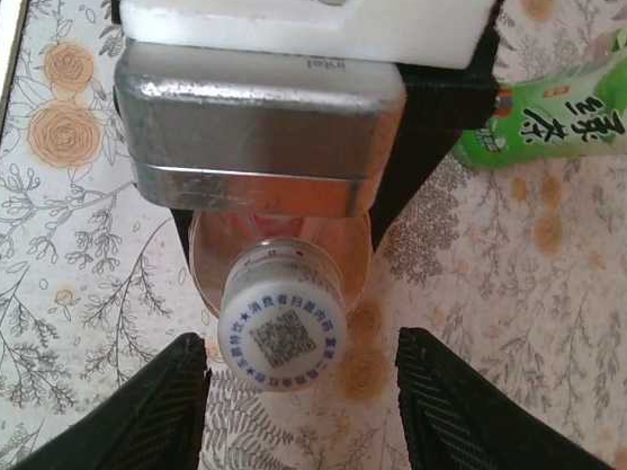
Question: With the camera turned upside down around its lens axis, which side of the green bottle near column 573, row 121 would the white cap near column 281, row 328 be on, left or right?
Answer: Right.

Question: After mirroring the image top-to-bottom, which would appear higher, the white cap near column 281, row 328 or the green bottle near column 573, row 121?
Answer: The white cap.

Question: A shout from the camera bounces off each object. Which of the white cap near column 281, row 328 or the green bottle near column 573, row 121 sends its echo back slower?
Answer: The green bottle.

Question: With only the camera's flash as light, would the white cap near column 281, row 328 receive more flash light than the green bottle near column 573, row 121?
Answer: Yes.

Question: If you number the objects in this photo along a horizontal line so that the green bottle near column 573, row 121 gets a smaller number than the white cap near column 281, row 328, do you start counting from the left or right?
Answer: Right.

